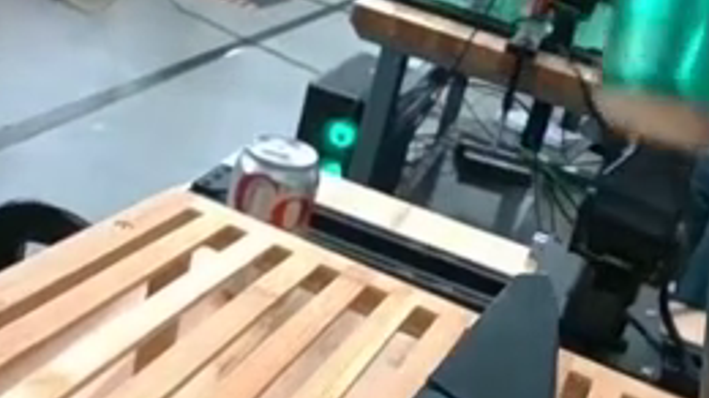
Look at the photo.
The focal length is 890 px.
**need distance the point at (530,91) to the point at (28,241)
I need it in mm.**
1202 millimeters.

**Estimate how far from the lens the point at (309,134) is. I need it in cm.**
243.1 centimeters.

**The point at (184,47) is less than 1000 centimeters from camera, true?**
Yes.

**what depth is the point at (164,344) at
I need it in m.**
0.395 meters.

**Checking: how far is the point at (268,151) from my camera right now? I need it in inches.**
27.3 inches.

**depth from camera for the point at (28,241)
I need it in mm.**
697 millimeters.

